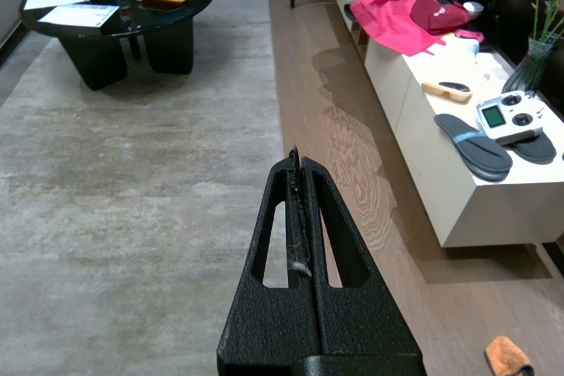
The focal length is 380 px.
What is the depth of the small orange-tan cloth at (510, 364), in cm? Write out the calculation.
True size ≈ 9.8 cm
Edge pixels: (493, 373), (527, 356)
Size in pixels = √((527 - 493)² + (373 - 356)²) = 38 px
Distance = focal length · true size / size in pixels = 380 · 9.8 / 38 = 98.0 cm
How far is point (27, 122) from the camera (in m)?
1.80
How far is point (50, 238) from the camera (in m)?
1.36
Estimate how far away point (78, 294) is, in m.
1.21
